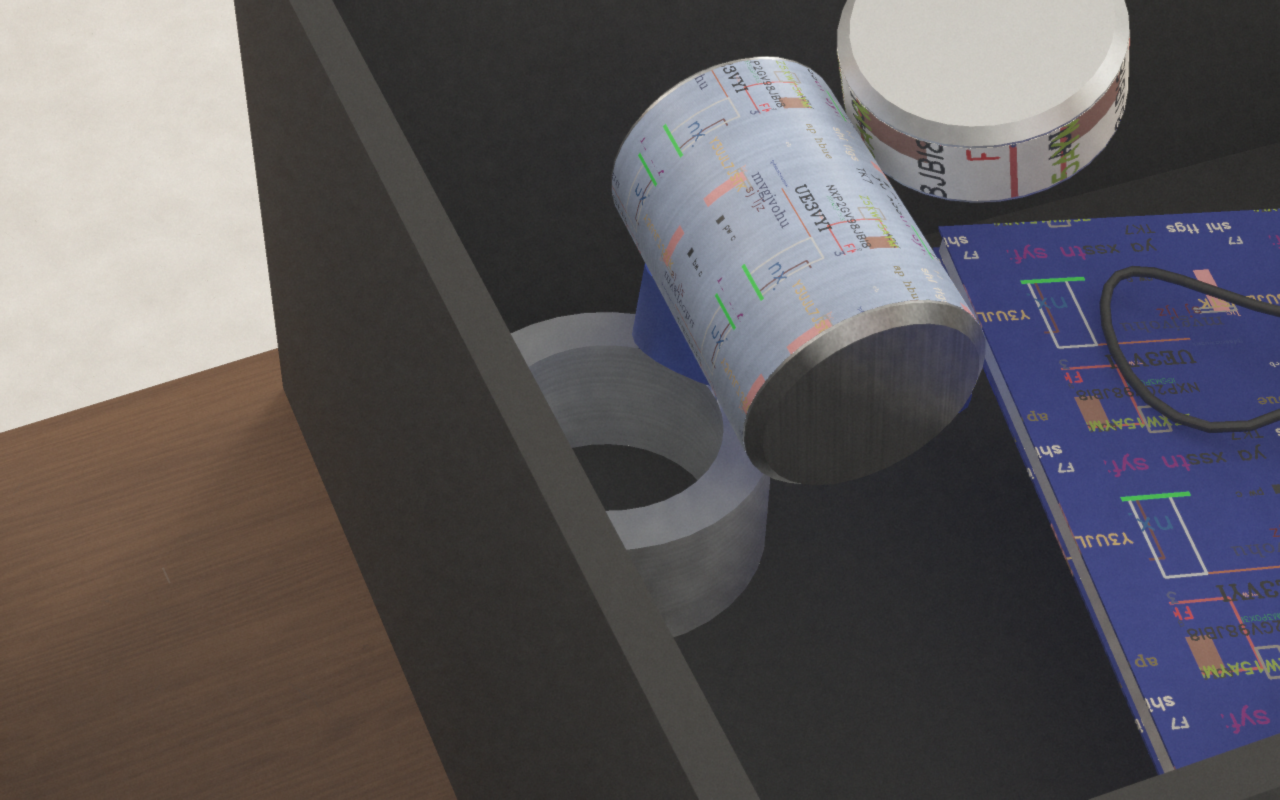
Can you tell how far the can near (795, 272) is from the camera in centimetres? Answer: It's roughly 62.3 cm from the lens.
I need to know: is the surface at (1189, 198) nearer the camera than the surface at (879, 654) is? Answer yes or no. Answer: No.
What's the range from the camera to the surface at (1061, 442) in centimetres? Answer: It's roughly 69.7 cm from the lens.
I'd like to know how much farther the surface at (1216, 206) is than the surface at (544, 10) from where the camera is. Use centimetres. Answer: Roughly 16.1 cm.
